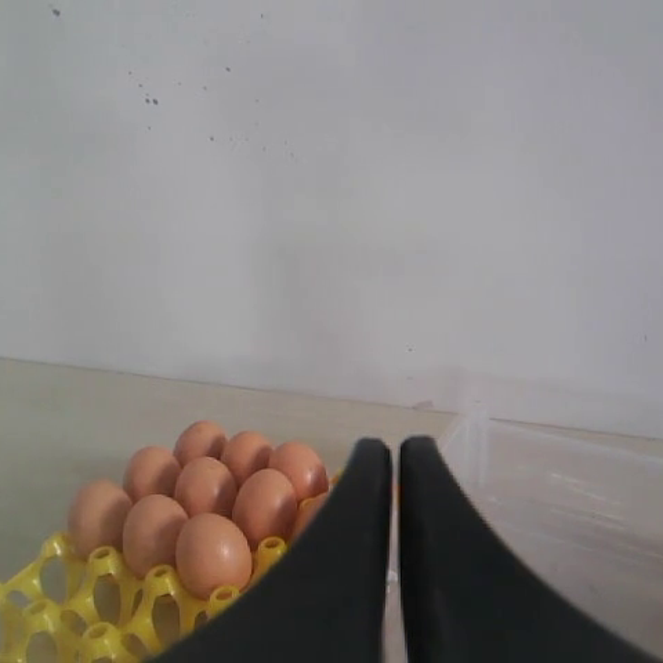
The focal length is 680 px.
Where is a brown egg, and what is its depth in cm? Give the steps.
Pixel: (213, 555)
Edges: (200, 514), (220, 584)
Size in the image = √((220 - 200)² + (584 - 514)²) = 73 px
Physical size ≈ 4.5 cm
Distance = focal length × physical size / size in the image = 680 × 4.5 / 73 = 41.9 cm
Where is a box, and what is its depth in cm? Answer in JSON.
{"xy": [596, 517], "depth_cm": 54.9}
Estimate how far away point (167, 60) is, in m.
0.680
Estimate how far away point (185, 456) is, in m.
0.544
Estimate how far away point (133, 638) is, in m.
0.404
